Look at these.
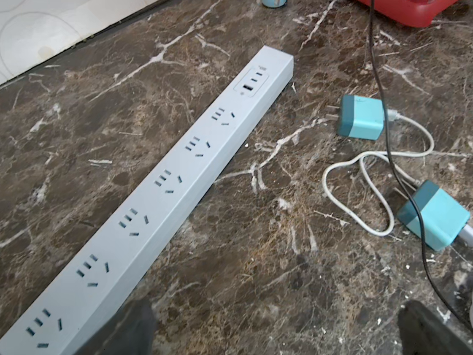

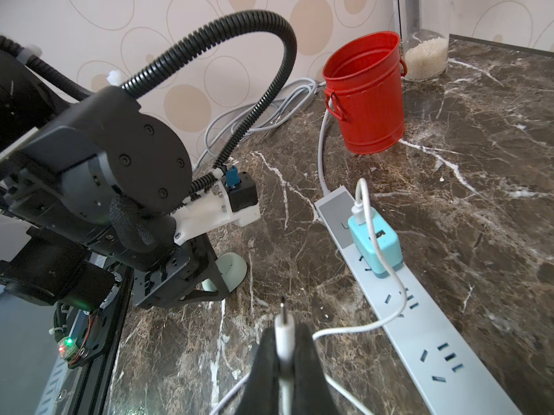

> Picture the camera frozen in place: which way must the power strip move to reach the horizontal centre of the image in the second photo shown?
left
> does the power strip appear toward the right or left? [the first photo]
left
